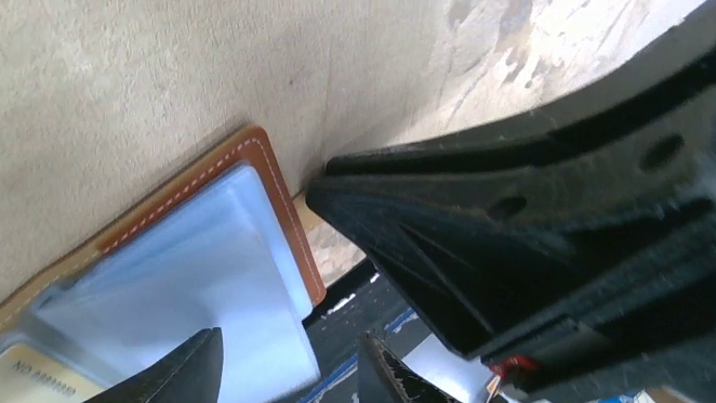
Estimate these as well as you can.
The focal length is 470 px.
Operator: How far is the pale grey-blue credit card at column 195, row 261 from my fingertips?
A) 18.1 cm
B) 3.8 cm
C) 8.3 cm
D) 39.1 cm
Robot: B
Operator: I need the distance from the fingertips to the tan insert at column 11, row 384.
A) 3.4 cm
B) 7.9 cm
C) 5.2 cm
Robot: B
